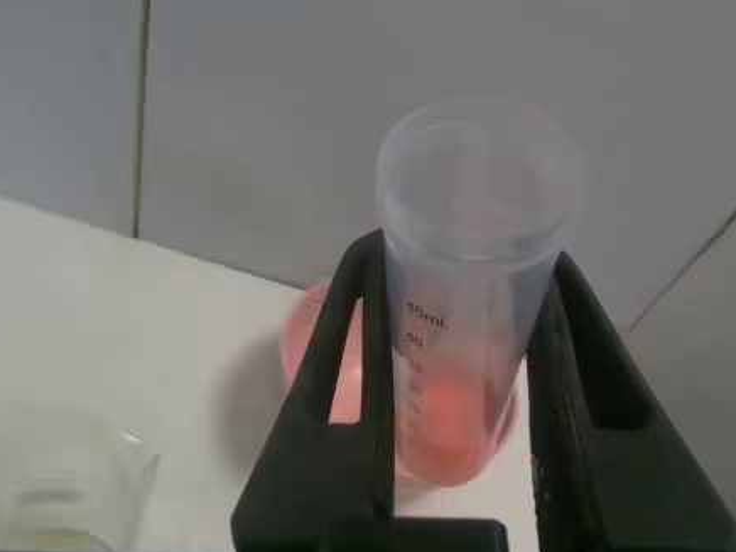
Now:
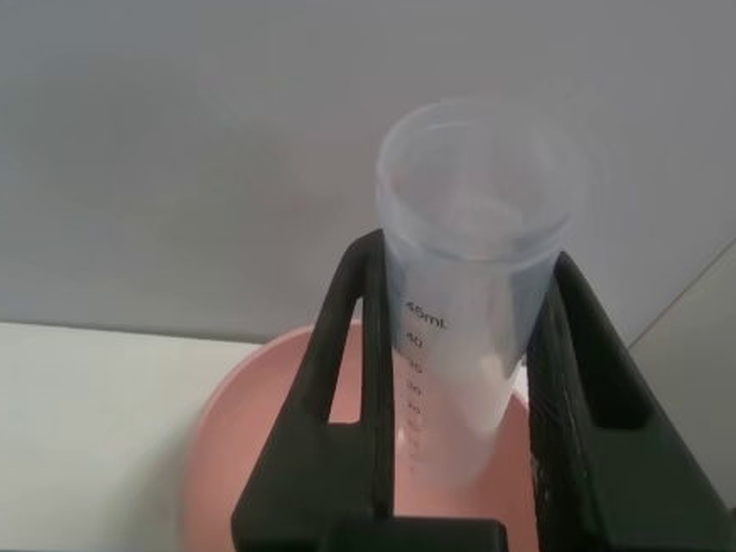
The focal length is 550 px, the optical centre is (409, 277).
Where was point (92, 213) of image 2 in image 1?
[256, 185]
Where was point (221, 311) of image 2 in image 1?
[314, 268]
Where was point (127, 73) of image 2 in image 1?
[301, 105]
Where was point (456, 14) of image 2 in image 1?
[488, 97]
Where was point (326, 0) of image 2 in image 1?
[417, 81]
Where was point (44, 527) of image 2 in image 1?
[190, 365]
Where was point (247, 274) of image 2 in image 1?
[336, 243]
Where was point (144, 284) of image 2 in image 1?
[271, 239]
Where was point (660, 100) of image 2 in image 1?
[616, 165]
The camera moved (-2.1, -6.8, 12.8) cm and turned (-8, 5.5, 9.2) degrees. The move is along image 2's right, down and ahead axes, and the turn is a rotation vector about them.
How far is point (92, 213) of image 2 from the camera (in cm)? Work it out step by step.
Match in image 1: (256, 185)
Lens distortion: small
Corrected for the turn = (256, 185) rotated by (8, -5.5, -9.2) degrees = (171, 132)
Disparity in y = 132 − 213 = -81 px
Pixels from centre = 132 − 277 = -145 px
Depth = (focal length × move down − pixels from centre × move ahead) ÷ disparity = (550 × (-6.8) − (-145) × 12.8) ÷ (-81) = (-3740 − (-1856)) ÷ (-81) = -1884 ÷ (-81) = 23.3 cm
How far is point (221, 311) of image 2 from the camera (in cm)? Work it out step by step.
Match in image 1: (314, 268)
Lens distortion: small
Corrected for the turn = (314, 268) rotated by (8, -5.5, -9.2) degrees = (251, 210)
Disparity in y = 210 − 311 = -101 px
Pixels from centre = 210 − 277 = -67 px
Depth = (focal length × move down − pixels from centre × move ahead) ÷ disparity = (550 × (-6.8) − (-67) × 12.8) ÷ (-101) = (-3740 − (-857.6)) ÷ (-101) = -2882.4 ÷ (-101) = 28.5 cm
